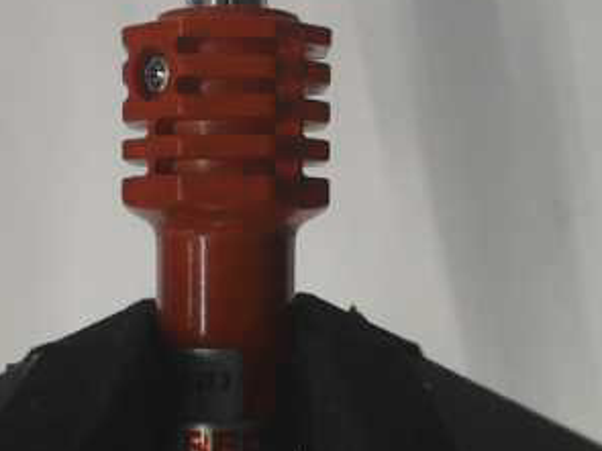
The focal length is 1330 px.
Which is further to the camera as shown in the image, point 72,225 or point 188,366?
point 72,225

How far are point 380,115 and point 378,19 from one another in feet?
0.051

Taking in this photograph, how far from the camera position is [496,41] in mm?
215

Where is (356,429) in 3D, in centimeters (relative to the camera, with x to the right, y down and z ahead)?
(0.4, 1.6, 10.3)

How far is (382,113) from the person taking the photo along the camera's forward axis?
0.216m

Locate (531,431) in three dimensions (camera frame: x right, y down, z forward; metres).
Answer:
(0.018, 0.016, 0.103)

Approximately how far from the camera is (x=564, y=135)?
220mm

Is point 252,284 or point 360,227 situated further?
point 360,227

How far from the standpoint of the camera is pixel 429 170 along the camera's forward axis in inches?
8.65

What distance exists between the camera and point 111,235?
0.219 meters

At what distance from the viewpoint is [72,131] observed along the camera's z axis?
21.4cm

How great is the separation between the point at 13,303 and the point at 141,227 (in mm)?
26

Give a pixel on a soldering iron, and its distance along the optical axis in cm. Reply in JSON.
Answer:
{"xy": [225, 143], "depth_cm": 14.8}

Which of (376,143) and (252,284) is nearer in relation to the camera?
(252,284)

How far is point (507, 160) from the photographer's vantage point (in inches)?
8.67

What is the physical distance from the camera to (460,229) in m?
0.223

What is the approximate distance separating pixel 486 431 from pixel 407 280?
0.402 feet

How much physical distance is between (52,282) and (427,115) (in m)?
0.068
